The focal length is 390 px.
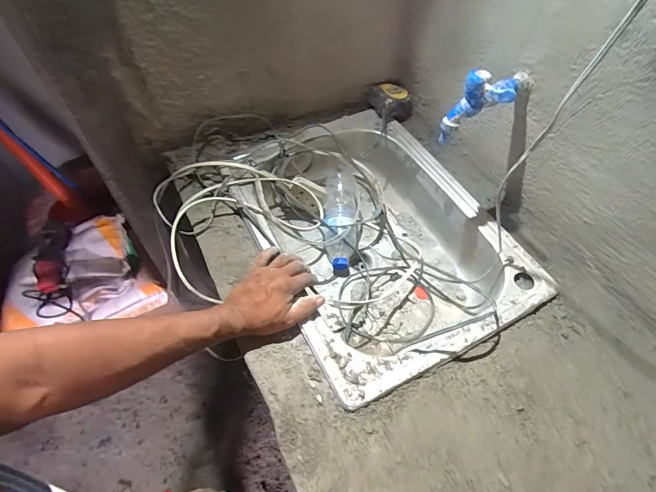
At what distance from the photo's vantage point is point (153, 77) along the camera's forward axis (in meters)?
0.648

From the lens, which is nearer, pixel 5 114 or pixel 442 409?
pixel 442 409

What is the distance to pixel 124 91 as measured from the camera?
2.096 feet

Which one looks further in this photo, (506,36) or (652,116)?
(506,36)

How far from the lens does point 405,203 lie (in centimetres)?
85.7

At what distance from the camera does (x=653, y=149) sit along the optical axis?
474 millimetres

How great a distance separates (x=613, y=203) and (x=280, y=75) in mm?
601

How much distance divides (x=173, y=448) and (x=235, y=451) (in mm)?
207

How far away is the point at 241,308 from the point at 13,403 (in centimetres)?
26.1

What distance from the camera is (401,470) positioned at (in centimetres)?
46.6

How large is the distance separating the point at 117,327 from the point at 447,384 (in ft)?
1.355

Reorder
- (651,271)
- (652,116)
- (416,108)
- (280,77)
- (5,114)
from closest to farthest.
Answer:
(652,116), (651,271), (280,77), (416,108), (5,114)

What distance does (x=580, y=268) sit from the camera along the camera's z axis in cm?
63.3

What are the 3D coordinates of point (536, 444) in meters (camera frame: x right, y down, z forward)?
(0.260, 0.247, 0.484)

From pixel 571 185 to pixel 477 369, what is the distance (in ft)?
1.043

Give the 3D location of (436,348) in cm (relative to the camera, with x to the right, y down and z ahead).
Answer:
(15.4, 14.5, 55.1)

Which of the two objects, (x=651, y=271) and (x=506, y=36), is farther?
(x=506, y=36)

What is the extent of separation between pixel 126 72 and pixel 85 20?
8.5 cm

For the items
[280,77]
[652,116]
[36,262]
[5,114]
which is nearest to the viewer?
[652,116]

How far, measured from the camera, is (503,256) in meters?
0.636

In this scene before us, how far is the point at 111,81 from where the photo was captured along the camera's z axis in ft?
2.031

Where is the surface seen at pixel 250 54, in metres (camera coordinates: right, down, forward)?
(-0.142, -0.350, 0.709)

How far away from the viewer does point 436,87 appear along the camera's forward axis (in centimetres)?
79.6
